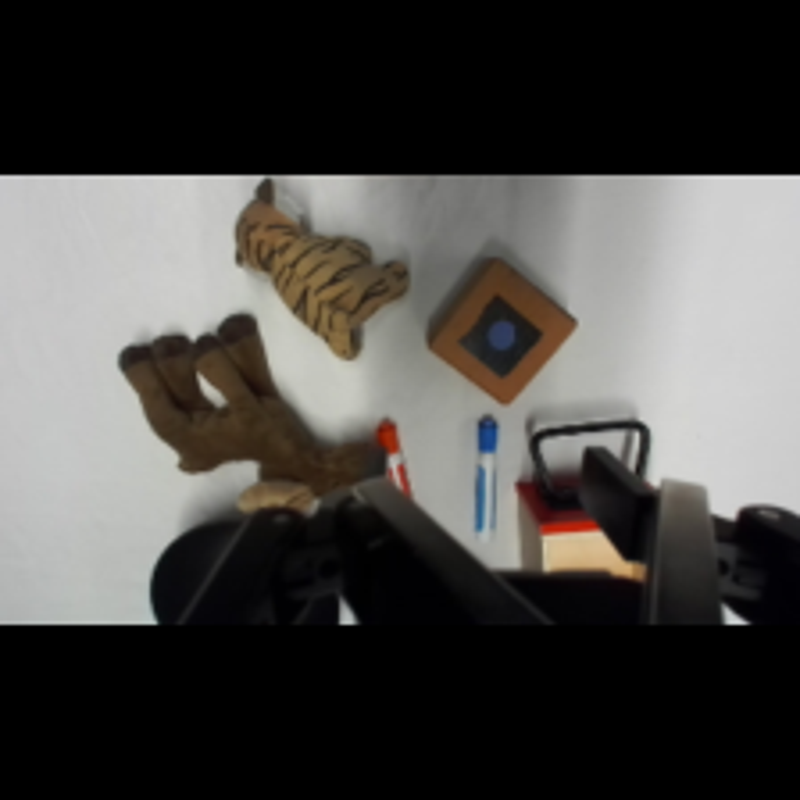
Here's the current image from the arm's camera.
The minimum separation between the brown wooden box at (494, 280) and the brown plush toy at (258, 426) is 3.9 inches.
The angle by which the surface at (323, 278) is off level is 26°.
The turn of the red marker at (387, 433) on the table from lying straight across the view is 75°.
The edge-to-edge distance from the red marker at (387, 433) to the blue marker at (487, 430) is 2.6 inches.
